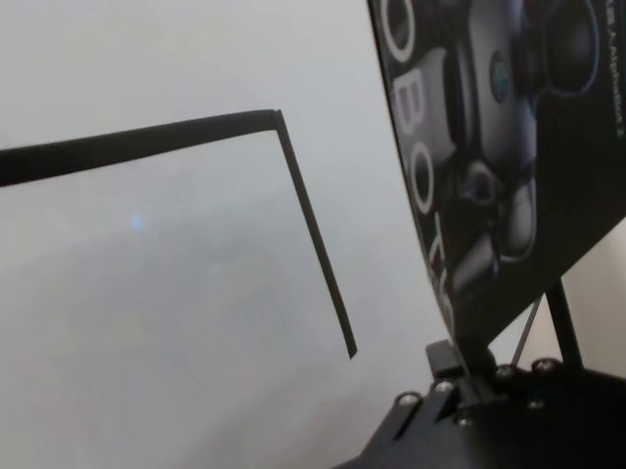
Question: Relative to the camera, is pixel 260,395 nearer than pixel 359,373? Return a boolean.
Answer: true

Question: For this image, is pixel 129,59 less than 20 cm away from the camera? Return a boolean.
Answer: false

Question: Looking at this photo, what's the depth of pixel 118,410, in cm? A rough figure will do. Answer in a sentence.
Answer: Pixel 118,410 sits about 30 cm away.

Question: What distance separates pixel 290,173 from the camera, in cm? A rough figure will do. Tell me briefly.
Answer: About 45 cm.

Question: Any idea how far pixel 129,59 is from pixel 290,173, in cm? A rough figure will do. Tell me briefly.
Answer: Around 15 cm.

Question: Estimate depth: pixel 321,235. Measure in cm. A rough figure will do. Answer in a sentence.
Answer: The camera is 47 cm from pixel 321,235.

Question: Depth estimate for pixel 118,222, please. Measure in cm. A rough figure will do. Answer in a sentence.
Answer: It's 31 cm away.

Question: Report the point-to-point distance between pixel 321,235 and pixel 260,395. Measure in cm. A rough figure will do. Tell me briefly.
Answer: Estimated: 14 cm.

